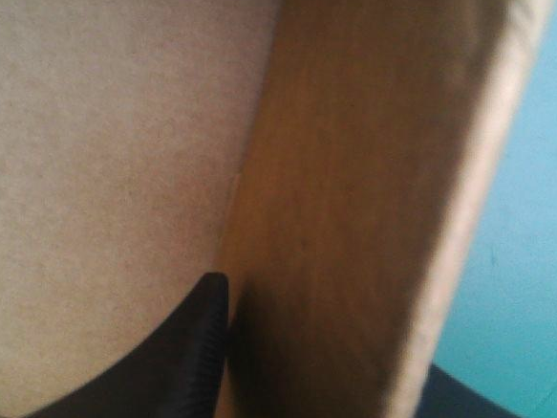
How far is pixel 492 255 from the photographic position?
0.527 feet

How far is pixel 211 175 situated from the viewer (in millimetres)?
152

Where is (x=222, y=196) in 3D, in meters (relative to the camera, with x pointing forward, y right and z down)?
(0.154, -0.018, -0.004)

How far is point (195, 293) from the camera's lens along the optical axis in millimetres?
105

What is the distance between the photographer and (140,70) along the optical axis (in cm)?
14.3

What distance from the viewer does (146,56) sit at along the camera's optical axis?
0.14 metres

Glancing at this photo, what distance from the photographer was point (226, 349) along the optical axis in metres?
0.12

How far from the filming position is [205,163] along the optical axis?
15.1 cm

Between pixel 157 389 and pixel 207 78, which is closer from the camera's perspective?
pixel 157 389

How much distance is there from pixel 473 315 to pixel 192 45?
129mm

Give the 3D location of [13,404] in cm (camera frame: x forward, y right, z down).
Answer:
(17.7, -9.7, 7.1)

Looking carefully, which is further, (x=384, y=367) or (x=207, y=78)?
(x=207, y=78)

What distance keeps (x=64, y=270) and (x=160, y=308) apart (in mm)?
35

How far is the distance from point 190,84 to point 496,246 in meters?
0.11

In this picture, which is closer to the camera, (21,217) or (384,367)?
(384,367)

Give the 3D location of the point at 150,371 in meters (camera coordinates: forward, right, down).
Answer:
(0.076, -0.020, 0.026)

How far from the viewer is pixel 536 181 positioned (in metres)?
0.15

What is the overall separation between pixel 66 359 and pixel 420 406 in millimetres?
144

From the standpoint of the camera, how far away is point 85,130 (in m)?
0.15

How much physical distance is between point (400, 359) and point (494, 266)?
11.5 centimetres
